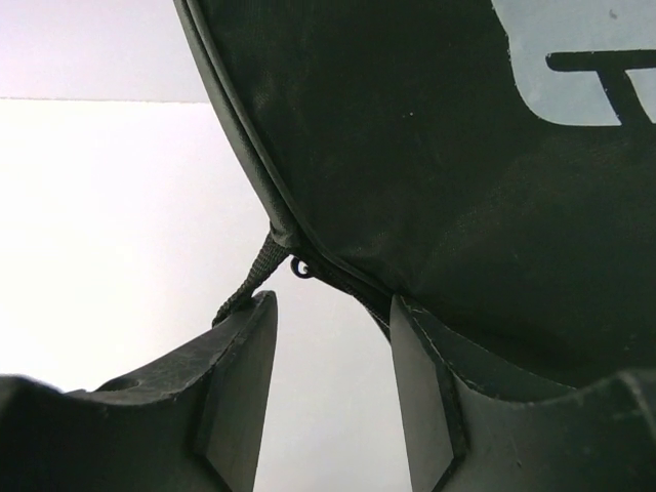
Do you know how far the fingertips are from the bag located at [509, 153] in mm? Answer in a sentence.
Right now, the bag located at [509, 153] is 83 millimeters from the gripper tips.

